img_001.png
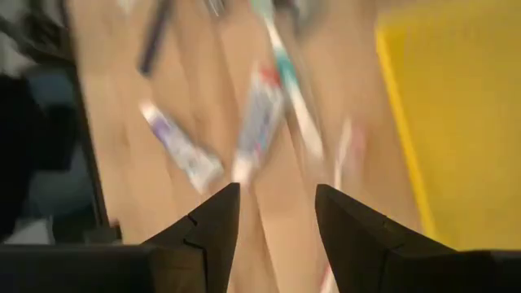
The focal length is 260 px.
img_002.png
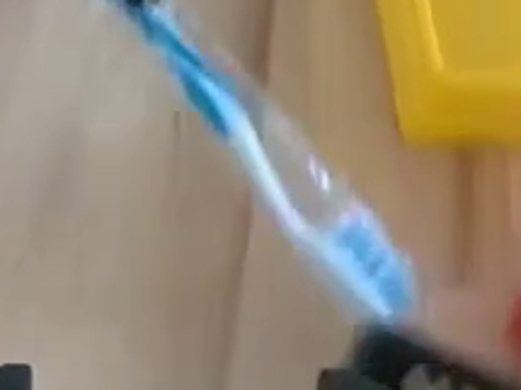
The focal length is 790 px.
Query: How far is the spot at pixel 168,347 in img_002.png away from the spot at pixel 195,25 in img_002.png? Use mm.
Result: 135 mm
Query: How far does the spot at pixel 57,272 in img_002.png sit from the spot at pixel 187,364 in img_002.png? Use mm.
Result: 55 mm
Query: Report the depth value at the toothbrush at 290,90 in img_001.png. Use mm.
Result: 227 mm
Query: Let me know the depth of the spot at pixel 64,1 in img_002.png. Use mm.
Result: 317 mm
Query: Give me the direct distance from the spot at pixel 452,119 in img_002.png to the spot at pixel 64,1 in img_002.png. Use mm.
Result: 156 mm
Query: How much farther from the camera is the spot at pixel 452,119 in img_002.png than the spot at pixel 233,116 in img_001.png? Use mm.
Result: 39 mm
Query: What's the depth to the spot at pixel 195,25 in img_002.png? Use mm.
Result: 322 mm
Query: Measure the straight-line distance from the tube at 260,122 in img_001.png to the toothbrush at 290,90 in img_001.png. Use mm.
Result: 39 mm
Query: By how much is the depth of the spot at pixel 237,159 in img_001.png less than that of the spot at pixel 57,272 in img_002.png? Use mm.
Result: 40 mm
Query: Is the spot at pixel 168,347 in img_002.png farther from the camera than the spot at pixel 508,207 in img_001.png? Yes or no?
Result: Yes
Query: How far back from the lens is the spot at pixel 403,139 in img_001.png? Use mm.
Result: 194 mm
